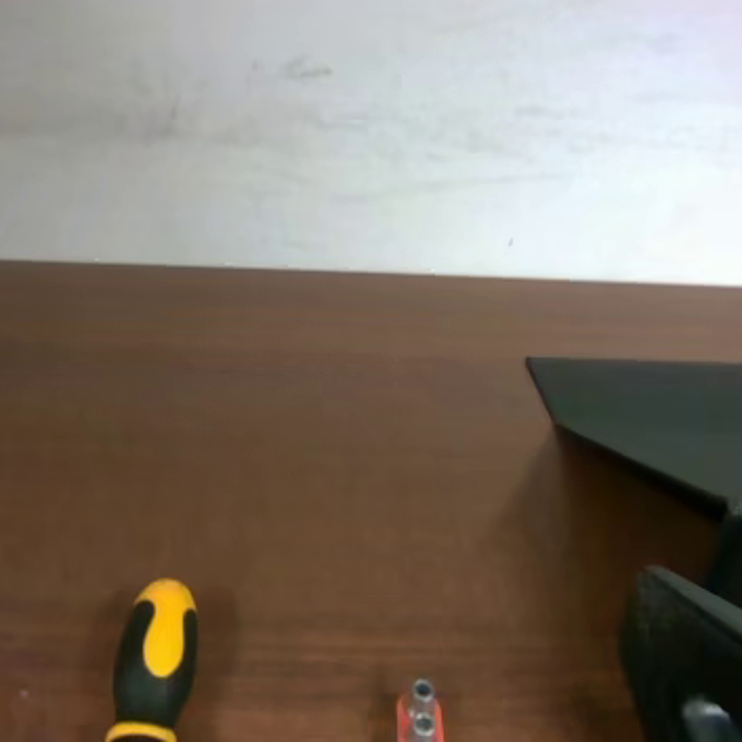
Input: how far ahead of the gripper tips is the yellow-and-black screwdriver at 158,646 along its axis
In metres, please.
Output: 0.108
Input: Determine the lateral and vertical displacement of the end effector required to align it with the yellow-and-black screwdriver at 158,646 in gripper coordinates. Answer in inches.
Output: 2.1 left / 5.1 down
